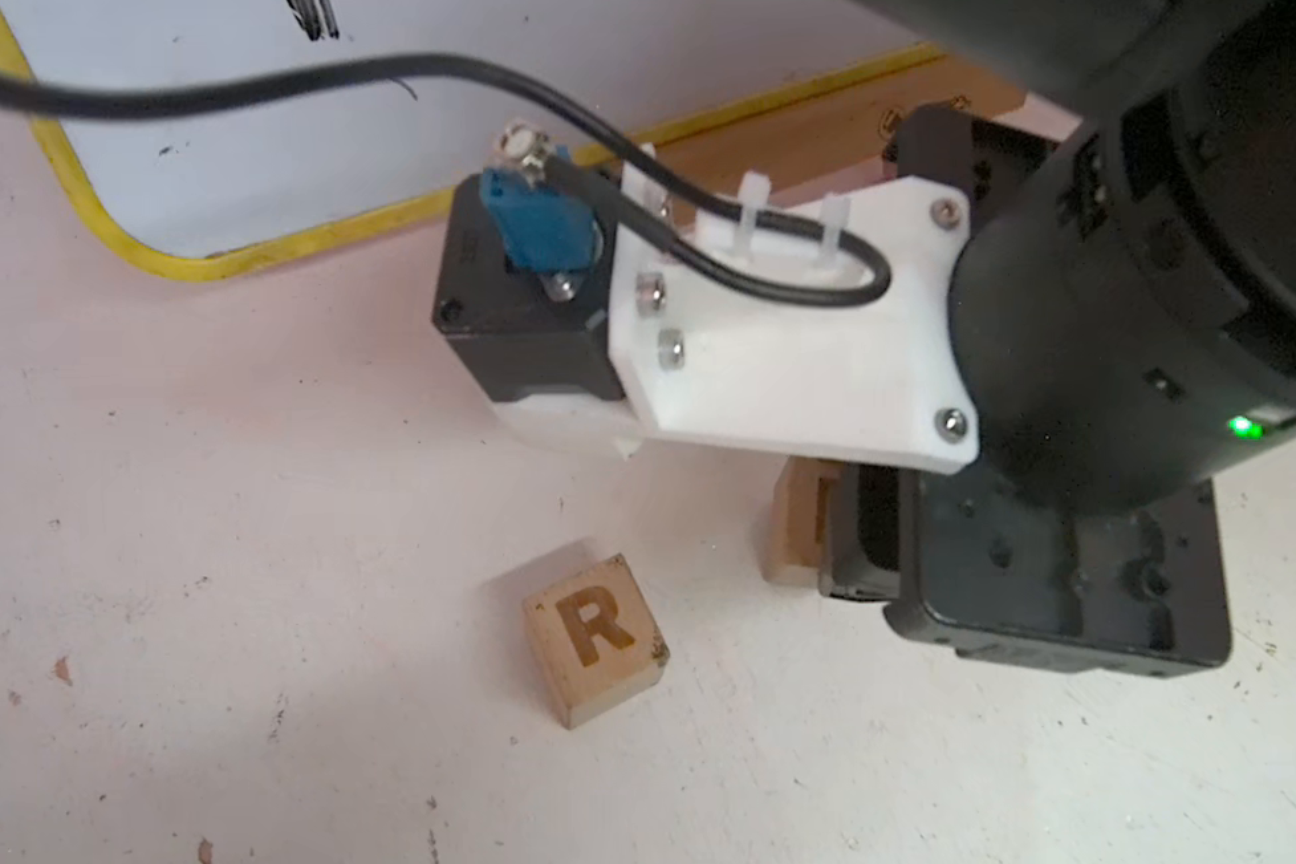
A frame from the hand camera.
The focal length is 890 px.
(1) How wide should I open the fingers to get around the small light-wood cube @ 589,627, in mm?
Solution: about 31 millimetres
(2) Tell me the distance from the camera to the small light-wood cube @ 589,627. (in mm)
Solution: about 230 millimetres
